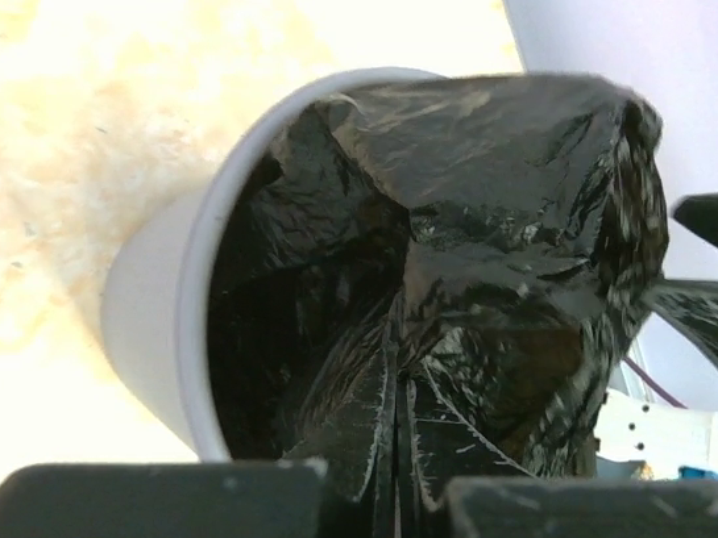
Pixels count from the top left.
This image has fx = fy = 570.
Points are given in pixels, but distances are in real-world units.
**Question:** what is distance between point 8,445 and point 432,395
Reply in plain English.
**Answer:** The direct distance between point 8,445 and point 432,395 works out to 40.2 centimetres.

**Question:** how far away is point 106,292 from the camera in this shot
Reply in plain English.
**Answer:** Point 106,292 has a depth from the camera of 43.8 centimetres.

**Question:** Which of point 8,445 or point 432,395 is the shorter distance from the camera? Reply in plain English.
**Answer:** Of point 432,395 and point 8,445, the one nearer the lens is point 432,395.

